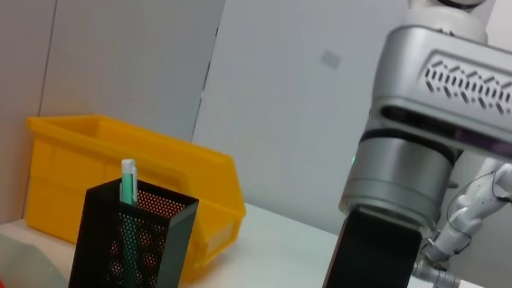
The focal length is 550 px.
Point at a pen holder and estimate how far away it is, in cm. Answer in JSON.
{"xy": [130, 247], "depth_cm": 42.4}
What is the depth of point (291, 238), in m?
0.814
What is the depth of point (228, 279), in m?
0.613
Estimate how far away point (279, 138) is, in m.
0.940
